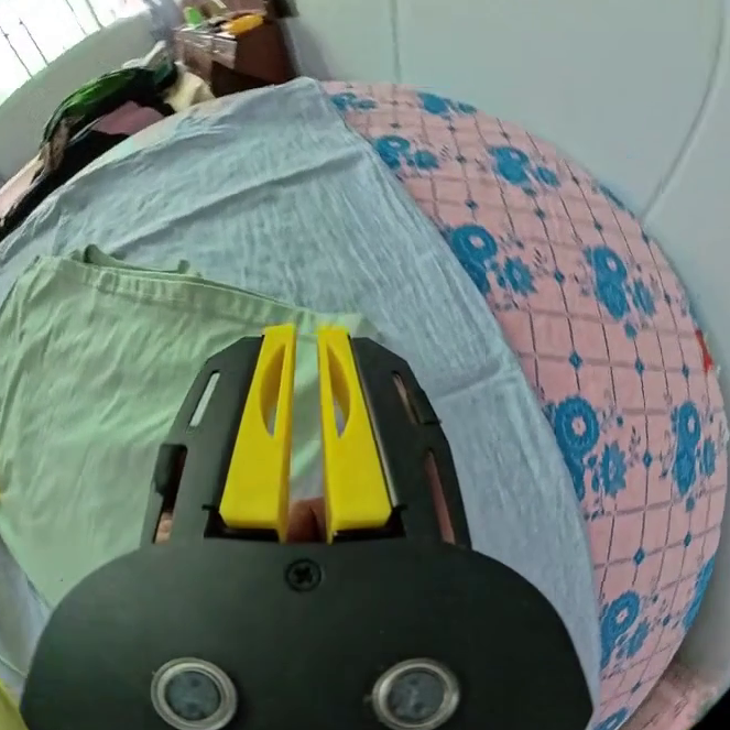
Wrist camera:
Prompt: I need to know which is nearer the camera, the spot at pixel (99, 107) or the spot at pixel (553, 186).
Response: the spot at pixel (553, 186)

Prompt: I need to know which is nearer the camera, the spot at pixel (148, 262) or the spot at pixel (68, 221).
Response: the spot at pixel (148, 262)

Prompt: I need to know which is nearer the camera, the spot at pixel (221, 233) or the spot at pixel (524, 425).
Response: the spot at pixel (524, 425)

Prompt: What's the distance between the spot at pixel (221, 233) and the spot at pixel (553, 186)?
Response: 435 millimetres

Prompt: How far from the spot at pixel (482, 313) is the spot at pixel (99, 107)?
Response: 1664 millimetres

